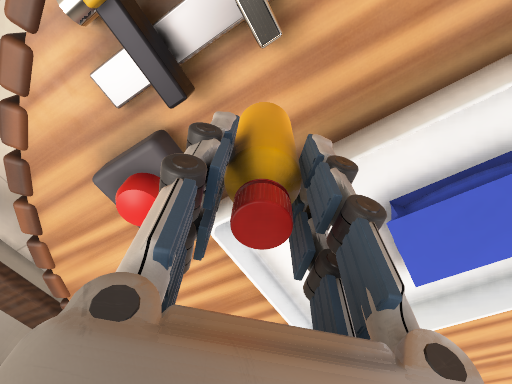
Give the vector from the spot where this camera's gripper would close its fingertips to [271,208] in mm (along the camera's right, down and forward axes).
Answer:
(2, 13, -37)

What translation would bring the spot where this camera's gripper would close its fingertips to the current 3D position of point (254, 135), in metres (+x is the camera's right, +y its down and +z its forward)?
(-0.004, -0.023, 0.002)

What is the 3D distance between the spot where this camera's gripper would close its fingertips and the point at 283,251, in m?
0.253

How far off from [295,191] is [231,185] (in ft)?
0.103

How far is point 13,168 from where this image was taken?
0.329 meters

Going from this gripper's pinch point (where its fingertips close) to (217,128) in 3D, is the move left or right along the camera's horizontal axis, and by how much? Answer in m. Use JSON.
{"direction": "left", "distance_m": 0.021}

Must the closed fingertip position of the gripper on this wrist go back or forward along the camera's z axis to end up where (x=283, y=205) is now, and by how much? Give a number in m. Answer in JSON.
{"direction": "back", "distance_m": 0.036}

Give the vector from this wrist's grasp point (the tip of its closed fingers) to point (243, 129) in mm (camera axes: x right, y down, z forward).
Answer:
(-11, -30, 19)

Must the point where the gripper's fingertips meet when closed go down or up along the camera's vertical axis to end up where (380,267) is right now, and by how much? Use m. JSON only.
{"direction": "down", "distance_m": 0.026}

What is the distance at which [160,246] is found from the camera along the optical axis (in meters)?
0.063

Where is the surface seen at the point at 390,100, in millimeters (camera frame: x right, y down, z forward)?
(131, -89, 279)

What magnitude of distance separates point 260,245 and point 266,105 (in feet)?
0.366

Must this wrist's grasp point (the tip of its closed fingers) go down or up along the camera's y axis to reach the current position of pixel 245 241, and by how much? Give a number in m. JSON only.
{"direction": "down", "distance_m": 0.027}

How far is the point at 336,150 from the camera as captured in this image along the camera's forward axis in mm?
284

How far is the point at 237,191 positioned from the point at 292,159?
1.28 inches

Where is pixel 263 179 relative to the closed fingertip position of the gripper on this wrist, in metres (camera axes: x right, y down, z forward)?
(0.000, 0.001, -0.025)

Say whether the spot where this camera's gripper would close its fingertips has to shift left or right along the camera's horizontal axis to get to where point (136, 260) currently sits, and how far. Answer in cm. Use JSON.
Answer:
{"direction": "left", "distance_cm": 3.0}

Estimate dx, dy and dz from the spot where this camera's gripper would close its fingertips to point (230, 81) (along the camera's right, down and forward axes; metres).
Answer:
(-0.028, -0.100, 0.126)

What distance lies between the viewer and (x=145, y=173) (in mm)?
284

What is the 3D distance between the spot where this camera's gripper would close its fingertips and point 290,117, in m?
0.162
